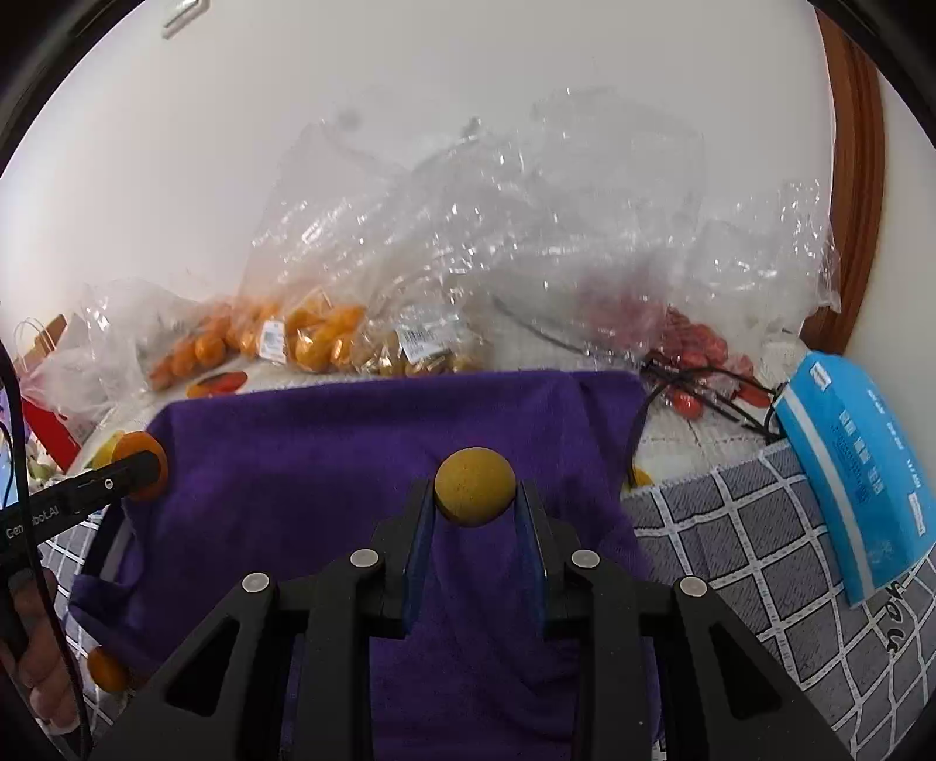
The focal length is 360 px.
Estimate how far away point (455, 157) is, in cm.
25.0
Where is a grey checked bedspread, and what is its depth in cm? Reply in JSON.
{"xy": [761, 556], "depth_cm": 13.3}
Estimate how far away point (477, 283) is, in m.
0.227
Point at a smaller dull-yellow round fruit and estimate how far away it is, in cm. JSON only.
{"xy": [474, 495], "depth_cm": 10.9}
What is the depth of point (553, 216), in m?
0.185
